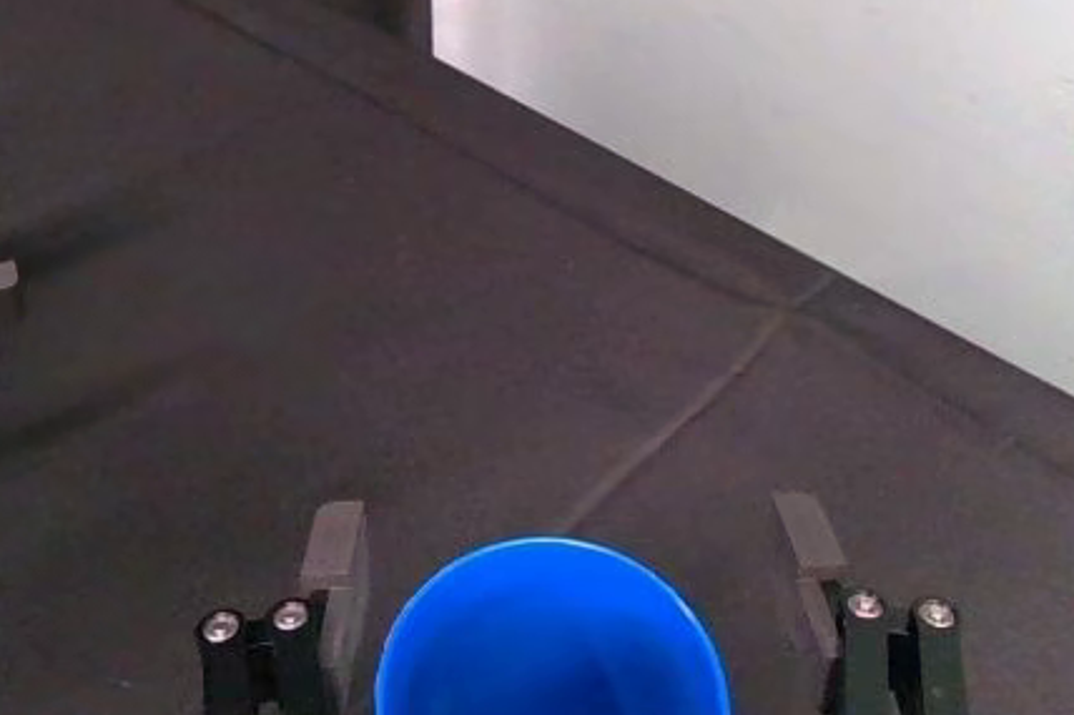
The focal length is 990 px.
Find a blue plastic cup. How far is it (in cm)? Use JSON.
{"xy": [535, 635], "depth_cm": 21.4}
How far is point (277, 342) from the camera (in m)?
0.380
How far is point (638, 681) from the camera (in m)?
0.207
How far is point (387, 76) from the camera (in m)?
0.546
